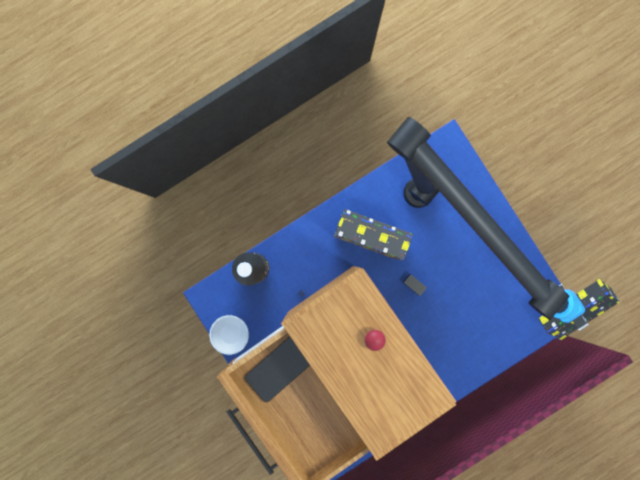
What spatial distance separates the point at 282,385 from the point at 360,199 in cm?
54.6

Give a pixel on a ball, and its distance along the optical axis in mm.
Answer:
[375,340], 1854 mm

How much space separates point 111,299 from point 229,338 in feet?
2.71

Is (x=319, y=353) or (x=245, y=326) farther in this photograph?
(x=245, y=326)

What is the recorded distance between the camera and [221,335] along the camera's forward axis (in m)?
2.32

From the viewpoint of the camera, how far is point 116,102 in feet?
9.92

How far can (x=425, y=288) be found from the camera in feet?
7.50

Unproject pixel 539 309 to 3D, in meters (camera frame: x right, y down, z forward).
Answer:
(0.437, 0.139, 1.868)

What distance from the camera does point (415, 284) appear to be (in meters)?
2.29

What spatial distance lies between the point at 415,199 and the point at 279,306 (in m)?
0.43

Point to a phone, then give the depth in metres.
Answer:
[277, 370], 2.022 metres

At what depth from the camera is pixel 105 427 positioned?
9.855 feet

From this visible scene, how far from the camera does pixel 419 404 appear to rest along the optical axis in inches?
74.57

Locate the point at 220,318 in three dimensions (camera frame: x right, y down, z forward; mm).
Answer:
(-243, 192, 2287)

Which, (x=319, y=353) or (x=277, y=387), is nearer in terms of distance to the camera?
(x=319, y=353)

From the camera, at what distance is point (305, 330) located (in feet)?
6.22

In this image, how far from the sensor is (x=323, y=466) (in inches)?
79.79

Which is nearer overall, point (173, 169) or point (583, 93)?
point (173, 169)

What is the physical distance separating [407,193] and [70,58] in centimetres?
134.2
